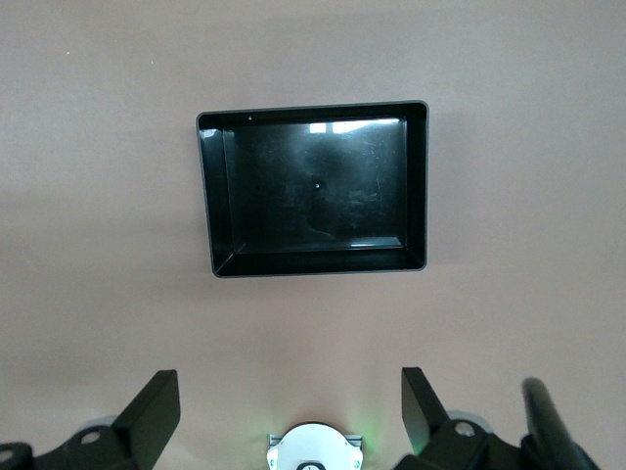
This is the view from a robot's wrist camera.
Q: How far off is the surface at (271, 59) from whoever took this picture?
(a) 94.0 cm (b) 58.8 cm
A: b
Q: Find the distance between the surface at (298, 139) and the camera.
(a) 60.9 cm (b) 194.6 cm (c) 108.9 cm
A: a
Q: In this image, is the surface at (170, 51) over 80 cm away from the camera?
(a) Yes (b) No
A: b
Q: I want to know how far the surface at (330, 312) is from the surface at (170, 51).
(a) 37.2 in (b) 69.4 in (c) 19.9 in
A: c
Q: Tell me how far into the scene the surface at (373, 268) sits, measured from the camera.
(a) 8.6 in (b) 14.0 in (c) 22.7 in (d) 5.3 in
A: c
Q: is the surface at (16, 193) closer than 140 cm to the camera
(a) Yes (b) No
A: a
